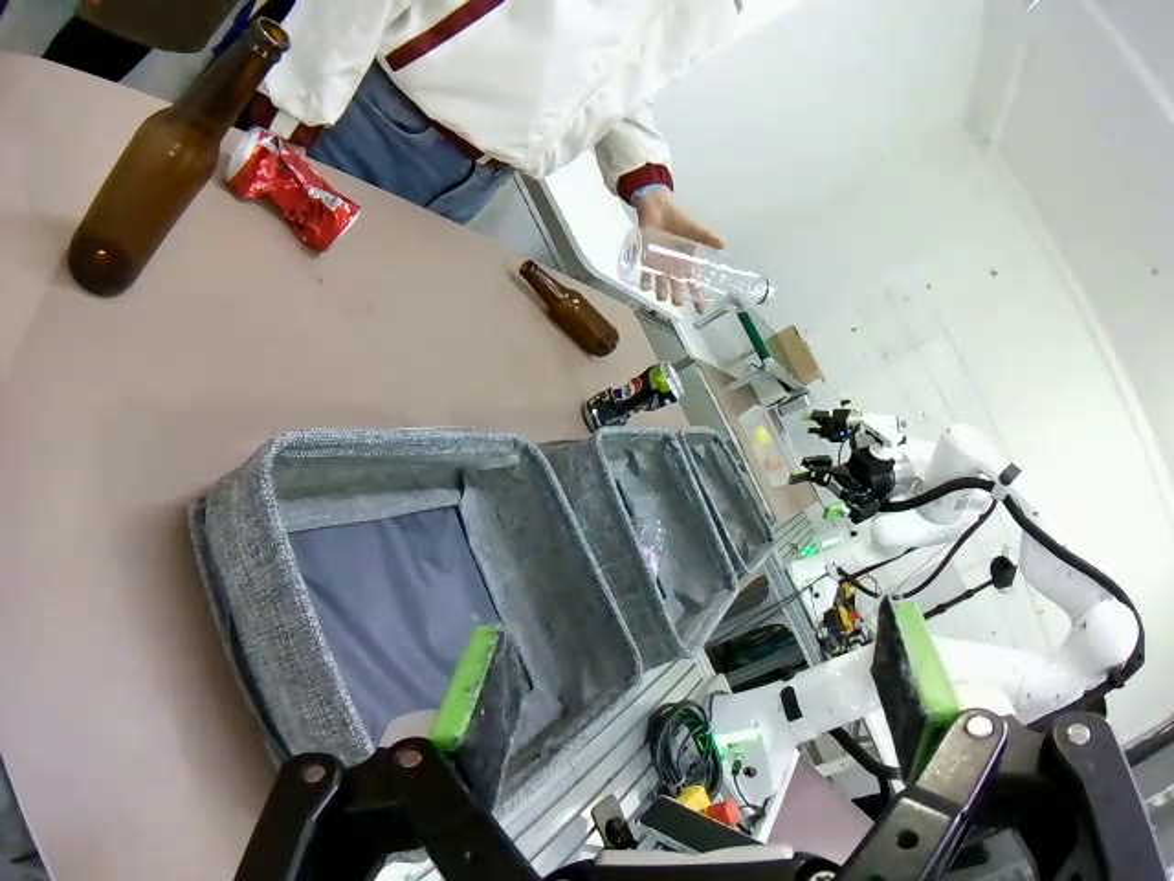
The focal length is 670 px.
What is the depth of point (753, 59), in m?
2.21
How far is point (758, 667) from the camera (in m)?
2.50
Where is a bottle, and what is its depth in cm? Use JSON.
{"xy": [162, 169], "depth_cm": 27.7}
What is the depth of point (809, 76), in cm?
239.9
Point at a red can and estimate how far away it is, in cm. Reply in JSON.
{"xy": [290, 188], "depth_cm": 49.0}
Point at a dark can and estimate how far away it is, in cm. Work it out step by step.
Pixel: (633, 395)
Endpoints: (584, 416), (677, 378)
Size in pixels = √((677 - 584)² + (416 - 378)²) = 100 px
True size ≈ 13.1 cm
Depth = focal length · true size / size in pixels = 670 · 13.1 / 100 = 87.8 cm
